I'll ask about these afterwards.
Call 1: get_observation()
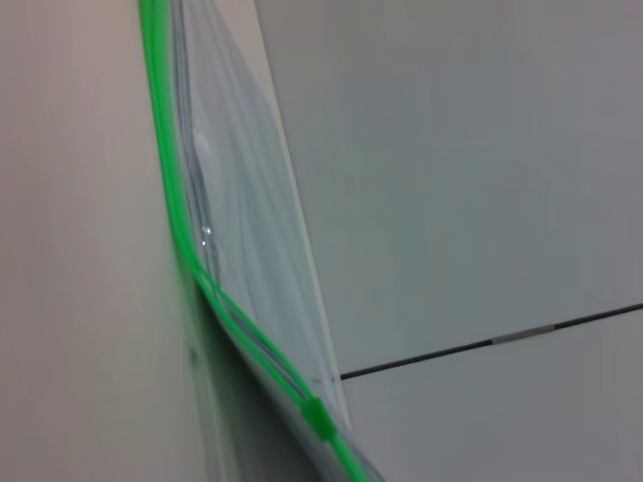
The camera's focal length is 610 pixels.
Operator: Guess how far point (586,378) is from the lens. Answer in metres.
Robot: 0.424
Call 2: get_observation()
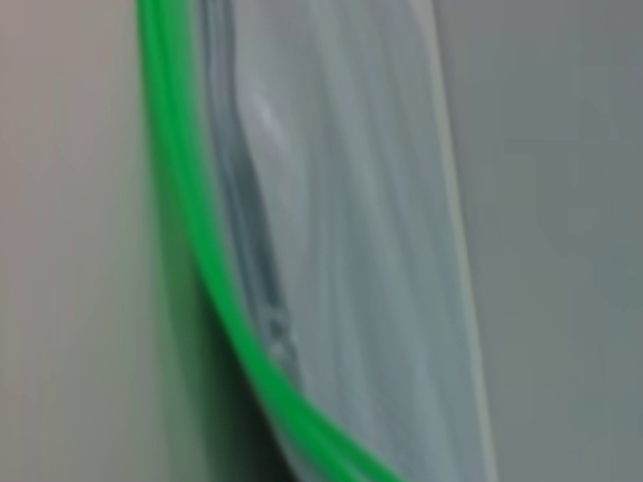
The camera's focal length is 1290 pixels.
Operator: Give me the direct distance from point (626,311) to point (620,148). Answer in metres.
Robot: 0.058
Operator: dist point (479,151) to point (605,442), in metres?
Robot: 0.113
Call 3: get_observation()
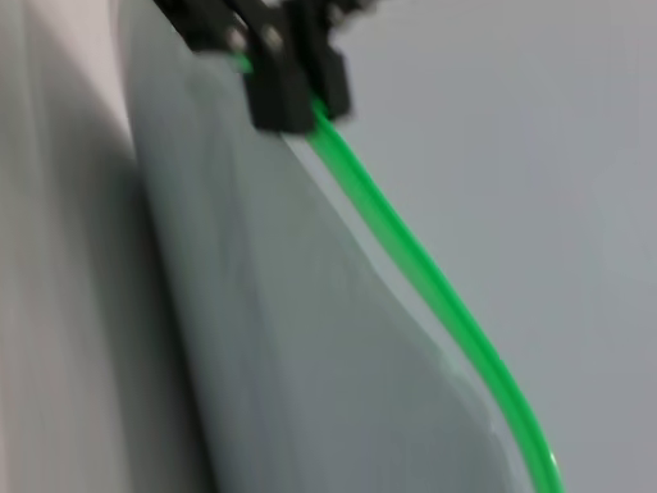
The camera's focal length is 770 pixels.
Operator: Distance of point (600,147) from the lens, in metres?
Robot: 0.452
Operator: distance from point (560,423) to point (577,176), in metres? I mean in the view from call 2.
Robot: 0.087
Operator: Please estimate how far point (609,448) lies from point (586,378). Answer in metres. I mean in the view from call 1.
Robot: 0.049
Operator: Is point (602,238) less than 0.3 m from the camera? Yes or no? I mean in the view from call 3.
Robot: No
